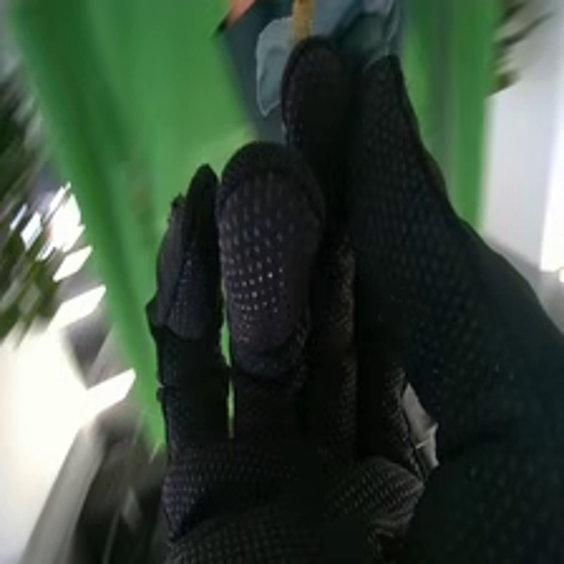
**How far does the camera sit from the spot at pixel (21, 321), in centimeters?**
It's 206.3 cm away.

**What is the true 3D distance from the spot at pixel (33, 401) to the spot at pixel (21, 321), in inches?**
Somewhere around 19.3 in.

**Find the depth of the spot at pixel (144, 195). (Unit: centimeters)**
The camera is 120.9 cm from the spot at pixel (144, 195).

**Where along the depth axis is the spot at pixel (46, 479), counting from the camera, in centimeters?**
It's roughly 234.6 cm from the lens.

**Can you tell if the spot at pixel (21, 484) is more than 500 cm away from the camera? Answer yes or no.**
No.

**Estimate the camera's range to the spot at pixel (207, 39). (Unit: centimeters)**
Around 111.0 cm.

